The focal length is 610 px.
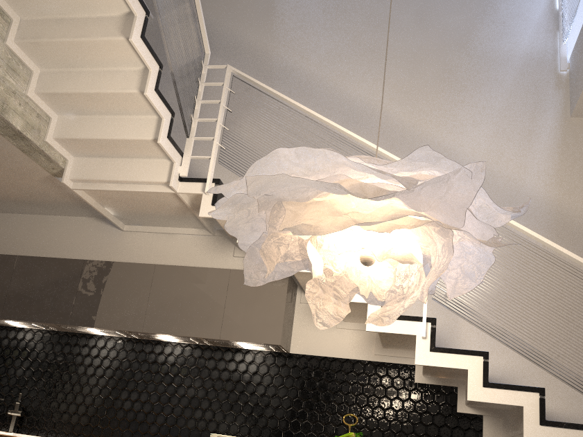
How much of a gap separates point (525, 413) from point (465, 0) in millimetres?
3644

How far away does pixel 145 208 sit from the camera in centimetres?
477

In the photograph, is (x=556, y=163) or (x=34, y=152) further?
(x=556, y=163)

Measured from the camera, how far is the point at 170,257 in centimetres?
505

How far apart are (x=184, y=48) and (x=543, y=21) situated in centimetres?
306

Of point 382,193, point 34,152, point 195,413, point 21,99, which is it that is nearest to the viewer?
point 382,193

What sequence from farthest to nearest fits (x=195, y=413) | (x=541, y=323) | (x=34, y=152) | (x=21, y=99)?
(x=195, y=413) > (x=34, y=152) > (x=21, y=99) > (x=541, y=323)

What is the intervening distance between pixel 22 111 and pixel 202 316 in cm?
184

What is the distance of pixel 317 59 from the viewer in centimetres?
550

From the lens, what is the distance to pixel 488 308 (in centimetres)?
351

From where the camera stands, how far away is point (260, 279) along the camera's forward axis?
239 cm

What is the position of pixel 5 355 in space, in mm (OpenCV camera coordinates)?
(-2361, 1132, 4983)

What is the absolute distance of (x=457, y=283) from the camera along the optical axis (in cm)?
224

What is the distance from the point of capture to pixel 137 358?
15.6 feet

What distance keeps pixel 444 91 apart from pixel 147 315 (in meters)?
3.00

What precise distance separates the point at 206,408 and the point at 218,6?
3726mm

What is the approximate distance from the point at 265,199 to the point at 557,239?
3286 mm

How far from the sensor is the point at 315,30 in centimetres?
562

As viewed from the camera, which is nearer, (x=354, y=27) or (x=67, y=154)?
(x=67, y=154)

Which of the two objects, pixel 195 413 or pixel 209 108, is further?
pixel 209 108

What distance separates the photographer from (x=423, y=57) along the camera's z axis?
5302 millimetres

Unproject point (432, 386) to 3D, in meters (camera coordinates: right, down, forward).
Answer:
(0.99, 1.18, 4.29)

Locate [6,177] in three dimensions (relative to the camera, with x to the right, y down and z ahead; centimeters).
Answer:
(-218, -31, 467)
